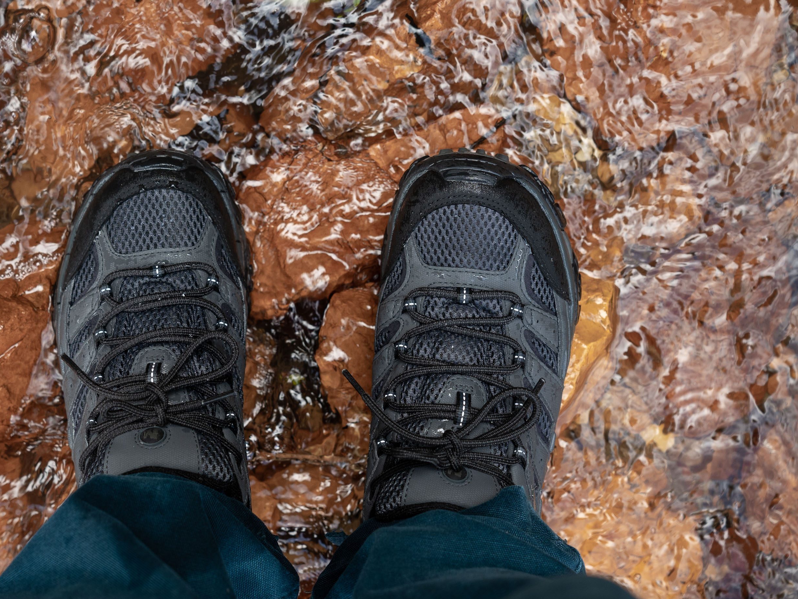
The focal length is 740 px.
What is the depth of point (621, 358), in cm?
46.2
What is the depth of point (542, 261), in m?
0.451
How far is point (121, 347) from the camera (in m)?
0.431
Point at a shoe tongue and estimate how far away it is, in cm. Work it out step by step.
Position in the image: (166, 358)
Endpoints: (148, 278), (183, 469)
Span in the image = √((183 − 148)² + (469 − 278)²) = 194 px
Actual span ≈ 11.4 cm
Distance = focal length × actual span ÷ span in the image = 740 × 11.4 ÷ 194 = 43.5 cm
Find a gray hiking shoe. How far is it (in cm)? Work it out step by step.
Position in the image: (468, 337)
Endpoints: (444, 507), (491, 158)
Span in the image = √((491 − 444)² + (507 − 158)²) = 352 px
Actual span ≈ 21.1 cm
Distance = focal length × actual span ÷ span in the image = 740 × 21.1 ÷ 352 = 44.4 cm
